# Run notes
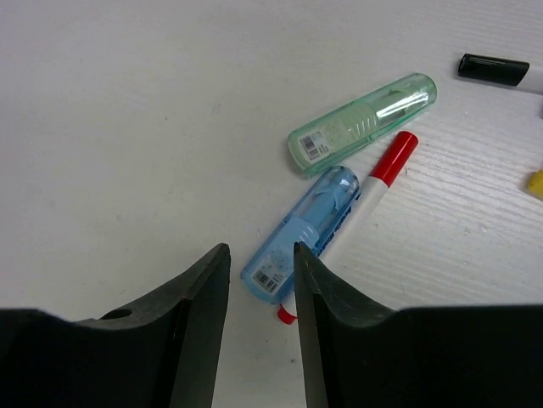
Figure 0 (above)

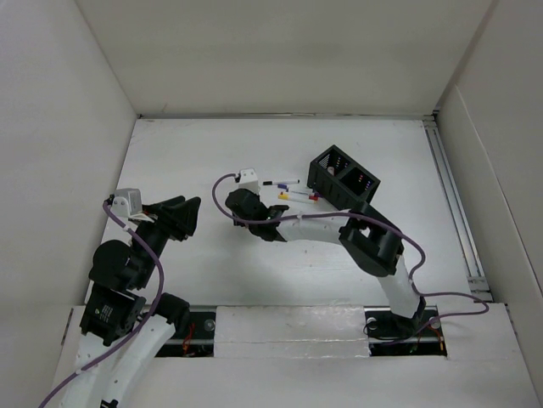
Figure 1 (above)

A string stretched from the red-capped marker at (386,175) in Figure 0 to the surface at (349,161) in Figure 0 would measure 2 centimeters.
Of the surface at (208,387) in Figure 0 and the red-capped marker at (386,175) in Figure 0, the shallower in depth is the surface at (208,387) in Figure 0.
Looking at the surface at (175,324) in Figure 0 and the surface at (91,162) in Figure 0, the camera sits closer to the surface at (175,324) in Figure 0.
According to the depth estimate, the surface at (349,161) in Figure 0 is 20 centimeters from the camera.
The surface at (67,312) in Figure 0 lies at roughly 22 centimeters from the camera.
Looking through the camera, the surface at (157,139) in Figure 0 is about 22 centimeters away.
